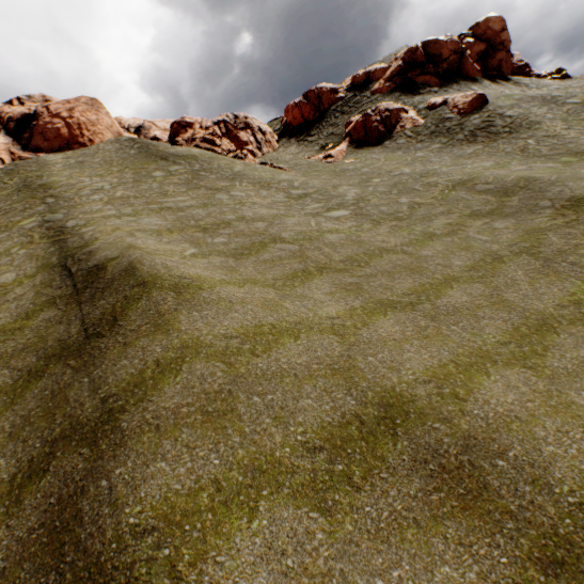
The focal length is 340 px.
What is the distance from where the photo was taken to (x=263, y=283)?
11.8m

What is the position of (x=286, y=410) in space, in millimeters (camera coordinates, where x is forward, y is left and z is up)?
(6936, 114, -2436)

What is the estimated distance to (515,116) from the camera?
90.7ft

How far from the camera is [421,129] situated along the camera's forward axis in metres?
31.2

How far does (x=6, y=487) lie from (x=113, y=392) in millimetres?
2569

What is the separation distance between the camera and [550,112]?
27.5 m

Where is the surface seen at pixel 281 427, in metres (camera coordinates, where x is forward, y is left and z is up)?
(6.61, 0.21, -2.66)

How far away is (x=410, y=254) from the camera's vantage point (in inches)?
559

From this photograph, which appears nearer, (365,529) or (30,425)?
(365,529)

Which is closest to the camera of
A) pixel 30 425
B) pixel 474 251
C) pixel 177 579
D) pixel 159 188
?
pixel 177 579

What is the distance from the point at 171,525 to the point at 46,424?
4.49 m

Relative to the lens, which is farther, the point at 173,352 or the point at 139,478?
the point at 173,352

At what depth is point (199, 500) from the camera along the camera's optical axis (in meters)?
5.43

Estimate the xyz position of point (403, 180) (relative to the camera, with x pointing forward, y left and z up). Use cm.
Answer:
(2303, -736, 735)

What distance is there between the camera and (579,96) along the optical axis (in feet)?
96.7

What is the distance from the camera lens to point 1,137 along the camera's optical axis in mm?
32051

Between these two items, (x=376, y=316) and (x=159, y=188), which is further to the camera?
(x=159, y=188)

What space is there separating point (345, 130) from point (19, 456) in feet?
124

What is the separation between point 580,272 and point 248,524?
13.1 meters

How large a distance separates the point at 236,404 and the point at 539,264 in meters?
12.1

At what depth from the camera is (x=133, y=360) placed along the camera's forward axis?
26.8 feet

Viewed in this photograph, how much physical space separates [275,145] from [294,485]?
42361 millimetres

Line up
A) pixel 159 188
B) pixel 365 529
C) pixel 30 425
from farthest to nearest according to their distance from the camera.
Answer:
pixel 159 188, pixel 30 425, pixel 365 529
